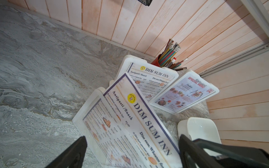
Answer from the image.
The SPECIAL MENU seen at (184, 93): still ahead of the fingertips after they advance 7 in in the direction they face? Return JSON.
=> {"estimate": true}
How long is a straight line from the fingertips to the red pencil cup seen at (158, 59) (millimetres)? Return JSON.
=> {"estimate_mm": 372}
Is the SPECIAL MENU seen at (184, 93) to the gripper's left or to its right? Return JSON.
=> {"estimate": "right"}
